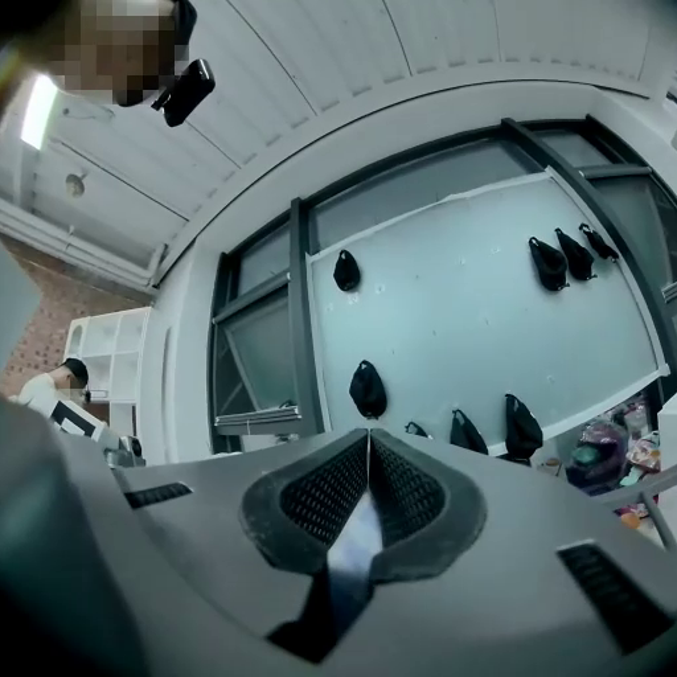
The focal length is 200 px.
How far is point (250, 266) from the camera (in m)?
1.677
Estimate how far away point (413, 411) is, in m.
0.798
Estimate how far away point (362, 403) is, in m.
0.807
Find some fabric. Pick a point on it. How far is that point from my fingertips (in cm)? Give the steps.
Where the fingertips would meet: at (356, 424), depth ≈ 10.7 cm
Fabric: at (369, 396), depth ≈ 79.6 cm
Ahead = object depth - fingertip depth = 79.6 - 10.7 = 68.9 cm
Right of the fingertips ≈ 1.0 cm
Down from the fingertips ≈ 21.6 cm
Straight-line distance = √(ahead² + right² + down²) = √(68.9² + 1.0² + 21.6²) = 72.2 cm
